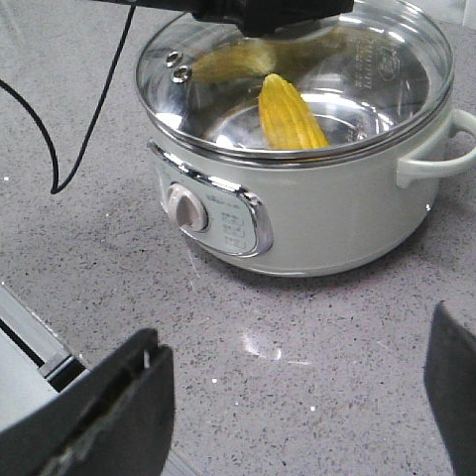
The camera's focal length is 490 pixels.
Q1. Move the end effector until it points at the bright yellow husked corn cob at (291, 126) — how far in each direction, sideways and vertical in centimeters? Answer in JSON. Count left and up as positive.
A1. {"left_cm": 0.1, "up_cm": 0.7}

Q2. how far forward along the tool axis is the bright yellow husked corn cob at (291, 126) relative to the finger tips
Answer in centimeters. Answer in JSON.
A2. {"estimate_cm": 31.1}

